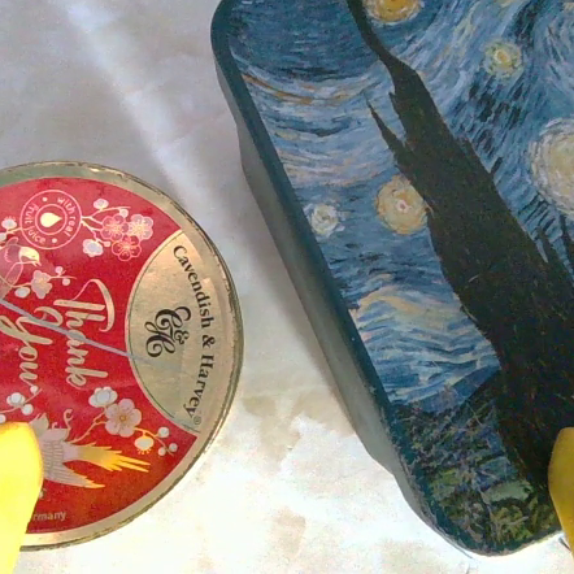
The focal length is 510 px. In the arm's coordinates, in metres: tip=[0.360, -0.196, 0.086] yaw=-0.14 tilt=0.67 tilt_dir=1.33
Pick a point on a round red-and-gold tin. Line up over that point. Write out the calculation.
Round red-and-gold tin: pixel (51, 340)
Spot straight below the gripper: (275, 420)
Error right in the image ≈ -0.060 m
Error up in the image ≈ 0.022 m
Image right, in the arm's axes = (cos(yaw), sin(yaw)) = (cos(-0.14), sin(-0.14)) = (0.990, -0.140)
Image up, in the arm's axes = (-sin(yaw), cos(yaw)) = (0.140, 0.990)
Move = error right × image right + error up × image up = -0.060 × (0.990, -0.140) + 0.022 × (0.140, 0.990) = (-0.056, 0.030) m
Target = tip + move = (0.360, -0.196) + (-0.056, 0.030) = (0.304, -0.166) m
Length of the move = √((-0.056)² + 0.030²) = 0.064 m
Already lined up (within 0.02 m)? 0.064 ≥ 0.02, so no
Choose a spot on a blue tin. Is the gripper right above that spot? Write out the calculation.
Blue tin: pixel (492, 211)
Spot straight below the gripper: (275, 420)
Error right in the image ≈ 0.040 m
Error up in the image ≈ 0.047 m
Image right, in the arm's axes = (cos(yaw), sin(yaw)) = (cos(-0.14), sin(-0.14)) = (0.990, -0.140)
Image up, in the arm's axes = (-sin(yaw), cos(yaw)) = (0.140, 0.990)
Move = error right × image right + error up × image up = 0.040 × (0.990, -0.140) + 0.047 × (0.140, 0.990) = (0.046, 0.041) m
Target = tip + move = (0.360, -0.196) + (0.046, 0.041) = (0.406, -0.155) m
Length of the move = √(0.046² + 0.041²) = 0.062 m
Lined up (within 0.02 m)? 0.062 ≥ 0.02, so no
